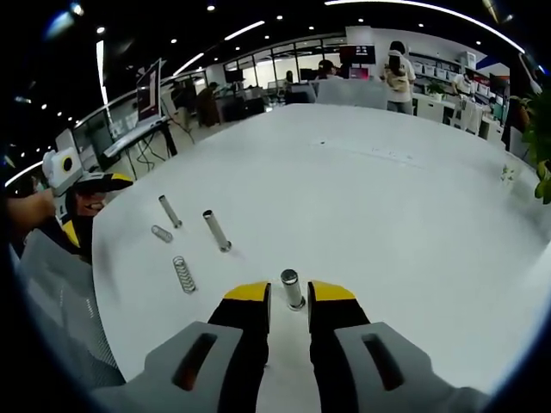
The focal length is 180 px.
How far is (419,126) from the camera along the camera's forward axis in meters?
0.54

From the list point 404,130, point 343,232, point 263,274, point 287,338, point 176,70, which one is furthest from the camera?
point 176,70

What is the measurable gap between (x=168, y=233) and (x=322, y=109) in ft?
2.84

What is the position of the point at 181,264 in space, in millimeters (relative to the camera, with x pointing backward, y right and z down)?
(-196, -128, 78)

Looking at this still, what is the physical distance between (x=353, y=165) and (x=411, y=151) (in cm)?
20.2

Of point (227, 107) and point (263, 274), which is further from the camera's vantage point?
point (227, 107)

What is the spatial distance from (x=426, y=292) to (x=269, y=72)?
19.681ft

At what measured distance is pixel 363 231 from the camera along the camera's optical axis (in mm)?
204

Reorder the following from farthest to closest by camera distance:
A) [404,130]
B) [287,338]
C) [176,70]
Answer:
[176,70], [404,130], [287,338]

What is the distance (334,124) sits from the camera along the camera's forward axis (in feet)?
1.90

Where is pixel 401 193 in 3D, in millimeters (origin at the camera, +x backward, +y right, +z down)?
(-249, 191, -16)

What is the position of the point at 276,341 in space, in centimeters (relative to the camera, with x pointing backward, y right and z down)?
(-12.3, -0.5, 11.8)

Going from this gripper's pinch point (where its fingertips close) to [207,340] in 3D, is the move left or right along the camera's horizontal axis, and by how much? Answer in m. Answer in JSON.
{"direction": "left", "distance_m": 0.033}

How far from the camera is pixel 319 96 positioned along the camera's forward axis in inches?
40.81

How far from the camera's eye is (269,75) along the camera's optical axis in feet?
14.94

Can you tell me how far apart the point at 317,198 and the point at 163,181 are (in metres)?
0.41

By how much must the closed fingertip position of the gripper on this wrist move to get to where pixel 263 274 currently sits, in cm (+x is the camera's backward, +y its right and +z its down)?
(-5.6, -2.4, 1.3)

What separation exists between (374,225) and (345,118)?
586 millimetres

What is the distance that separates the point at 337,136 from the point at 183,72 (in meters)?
6.20

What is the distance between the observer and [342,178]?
30.3 cm

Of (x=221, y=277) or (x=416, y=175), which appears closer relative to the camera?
(x=221, y=277)

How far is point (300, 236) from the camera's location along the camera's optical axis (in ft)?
0.71

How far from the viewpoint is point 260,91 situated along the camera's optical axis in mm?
4698

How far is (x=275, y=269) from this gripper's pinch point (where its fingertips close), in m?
0.06

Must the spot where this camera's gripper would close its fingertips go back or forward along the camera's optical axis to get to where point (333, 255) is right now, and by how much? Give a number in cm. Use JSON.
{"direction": "forward", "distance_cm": 6.2}

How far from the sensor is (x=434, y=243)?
0.16 meters

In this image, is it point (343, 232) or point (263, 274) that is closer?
point (263, 274)
